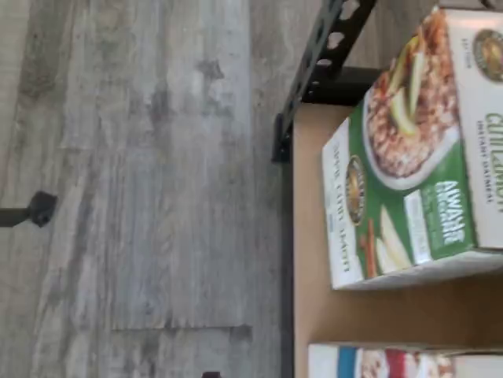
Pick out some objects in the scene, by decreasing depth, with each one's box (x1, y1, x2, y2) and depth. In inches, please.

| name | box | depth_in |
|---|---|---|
| black metal shelf frame | [273, 0, 380, 162] | 16.2 |
| green oatmeal box | [322, 8, 503, 289] | 10.0 |

